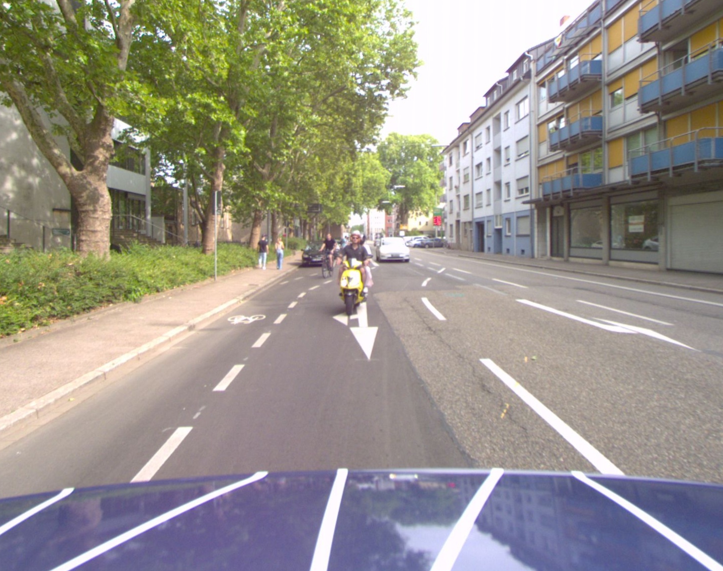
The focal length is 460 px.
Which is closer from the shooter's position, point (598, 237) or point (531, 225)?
point (598, 237)

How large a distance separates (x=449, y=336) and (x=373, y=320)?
197cm

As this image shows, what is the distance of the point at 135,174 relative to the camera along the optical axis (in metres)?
36.6

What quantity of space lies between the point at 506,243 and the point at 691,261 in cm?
1960

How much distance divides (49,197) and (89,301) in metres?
14.1

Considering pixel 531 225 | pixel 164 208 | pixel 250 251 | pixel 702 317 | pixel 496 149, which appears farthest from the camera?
pixel 164 208

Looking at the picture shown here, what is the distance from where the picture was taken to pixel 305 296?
13397mm

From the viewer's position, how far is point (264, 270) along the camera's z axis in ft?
75.2

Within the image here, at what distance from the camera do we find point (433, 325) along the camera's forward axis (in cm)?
867

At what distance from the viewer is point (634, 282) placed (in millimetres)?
16810

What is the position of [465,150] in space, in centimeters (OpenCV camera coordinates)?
(1120, -1464, 4868)

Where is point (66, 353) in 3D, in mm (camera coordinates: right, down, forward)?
(-4284, 961, 6577)

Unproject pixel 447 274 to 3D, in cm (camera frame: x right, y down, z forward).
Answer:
(370, -55, 2015)

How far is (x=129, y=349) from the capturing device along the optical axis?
699cm

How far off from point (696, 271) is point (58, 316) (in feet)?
65.2

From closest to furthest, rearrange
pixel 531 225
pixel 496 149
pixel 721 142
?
pixel 721 142 < pixel 531 225 < pixel 496 149

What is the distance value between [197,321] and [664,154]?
54.3 feet

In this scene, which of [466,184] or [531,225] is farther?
[466,184]

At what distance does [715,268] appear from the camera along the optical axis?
1639 cm

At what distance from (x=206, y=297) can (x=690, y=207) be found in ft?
57.1

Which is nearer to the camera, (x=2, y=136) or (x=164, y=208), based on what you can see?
(x=2, y=136)

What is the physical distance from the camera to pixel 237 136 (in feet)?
48.4

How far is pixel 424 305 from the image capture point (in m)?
11.2
